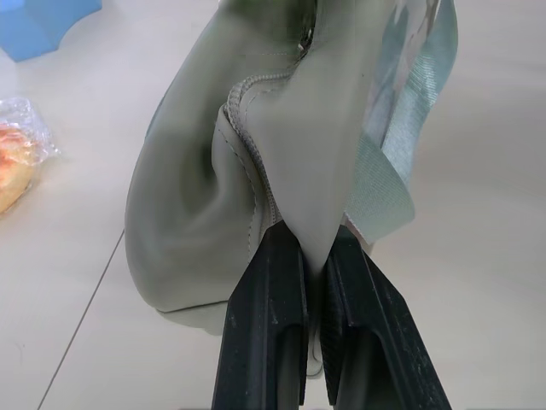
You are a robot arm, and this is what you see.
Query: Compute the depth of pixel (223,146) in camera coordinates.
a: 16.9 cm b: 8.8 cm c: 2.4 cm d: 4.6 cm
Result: b: 8.8 cm
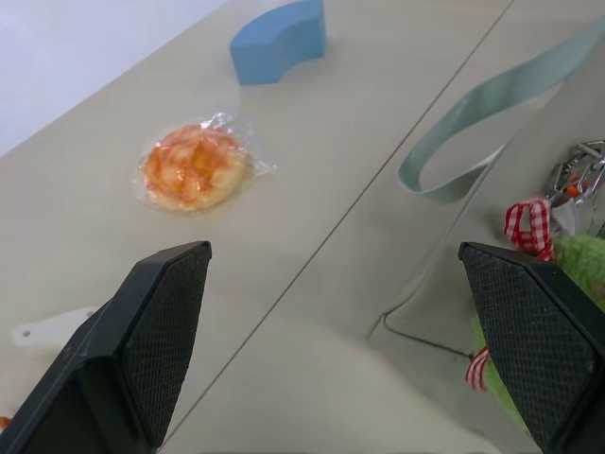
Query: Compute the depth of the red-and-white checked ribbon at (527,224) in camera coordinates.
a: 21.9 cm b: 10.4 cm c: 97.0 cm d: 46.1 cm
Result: b: 10.4 cm
